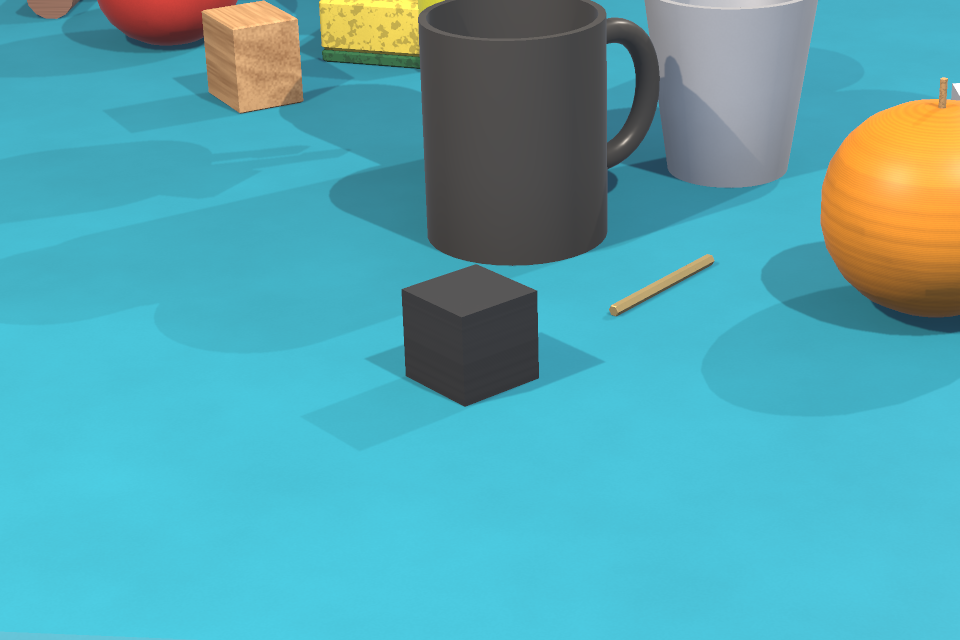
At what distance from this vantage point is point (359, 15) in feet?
3.262

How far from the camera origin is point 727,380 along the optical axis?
2.156 ft

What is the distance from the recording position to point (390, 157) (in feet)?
2.865

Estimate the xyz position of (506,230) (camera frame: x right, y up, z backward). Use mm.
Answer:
(10, 34, -749)

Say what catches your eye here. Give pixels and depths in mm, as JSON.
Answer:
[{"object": "block", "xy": [252, 56], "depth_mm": 929}, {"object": "cube", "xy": [470, 334], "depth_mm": 637}]

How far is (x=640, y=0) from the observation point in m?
1.104

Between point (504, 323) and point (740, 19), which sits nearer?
point (504, 323)

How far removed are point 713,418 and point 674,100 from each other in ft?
0.727

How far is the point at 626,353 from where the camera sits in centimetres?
67.9

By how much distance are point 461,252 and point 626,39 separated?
0.109m

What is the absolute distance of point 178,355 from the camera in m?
0.689

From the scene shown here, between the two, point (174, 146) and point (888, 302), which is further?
point (174, 146)

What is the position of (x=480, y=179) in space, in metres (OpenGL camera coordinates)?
(0.000, 0.052, -0.743)

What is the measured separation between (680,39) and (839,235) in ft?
0.495

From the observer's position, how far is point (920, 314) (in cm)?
68.5

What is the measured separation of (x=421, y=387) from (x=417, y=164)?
0.223 meters

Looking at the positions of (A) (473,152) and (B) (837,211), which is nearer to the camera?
(B) (837,211)

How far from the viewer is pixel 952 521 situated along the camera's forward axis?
568 mm
